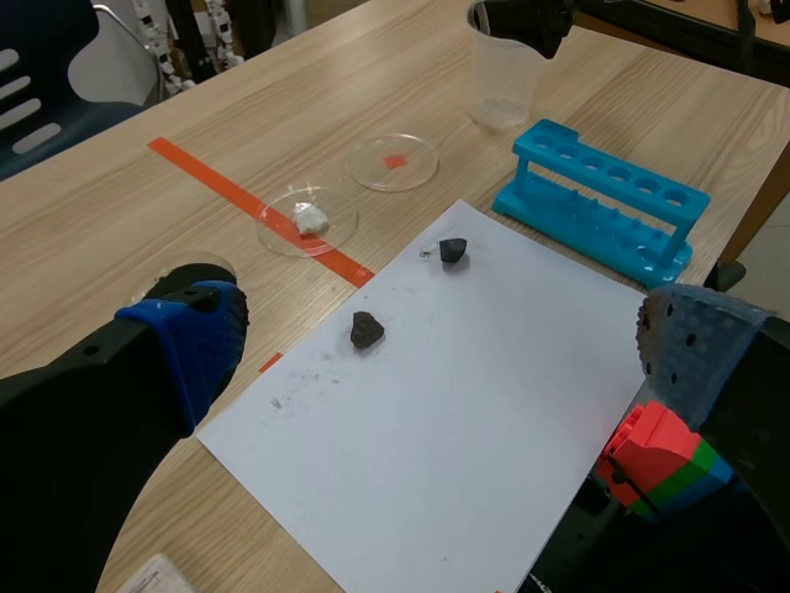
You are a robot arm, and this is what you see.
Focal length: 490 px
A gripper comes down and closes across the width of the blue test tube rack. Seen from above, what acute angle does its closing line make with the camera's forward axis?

Approx. 41 deg.

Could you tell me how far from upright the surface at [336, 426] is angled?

Approx. 89 deg.

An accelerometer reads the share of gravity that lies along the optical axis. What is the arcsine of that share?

Approx. 51 deg.

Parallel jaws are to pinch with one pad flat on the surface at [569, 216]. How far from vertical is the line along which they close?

Approx. 3 deg.

